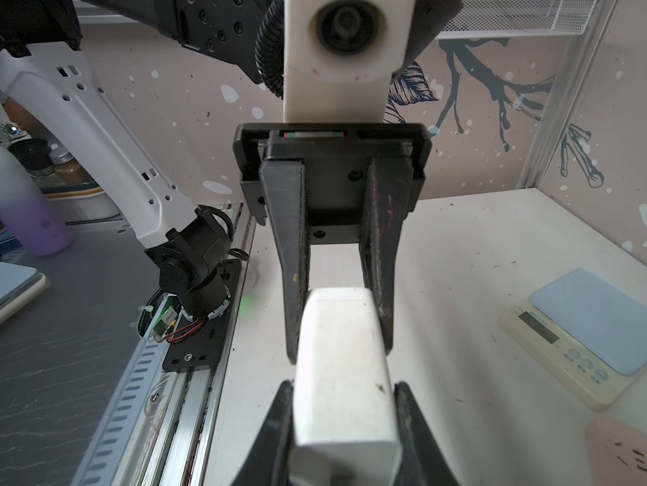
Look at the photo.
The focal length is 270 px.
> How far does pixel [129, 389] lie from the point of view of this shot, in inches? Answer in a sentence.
Along the camera's viewing axis, pixel [129, 389] is 14.3 inches out.
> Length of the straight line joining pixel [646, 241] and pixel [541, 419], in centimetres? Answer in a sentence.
Going straight from pixel [646, 241] to pixel [541, 419] covers 44.8 centimetres.
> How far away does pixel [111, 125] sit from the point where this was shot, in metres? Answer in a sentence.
The camera sees pixel [111, 125] at a depth of 0.293 metres.
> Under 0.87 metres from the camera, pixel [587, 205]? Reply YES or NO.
YES
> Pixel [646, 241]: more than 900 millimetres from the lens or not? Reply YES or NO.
NO
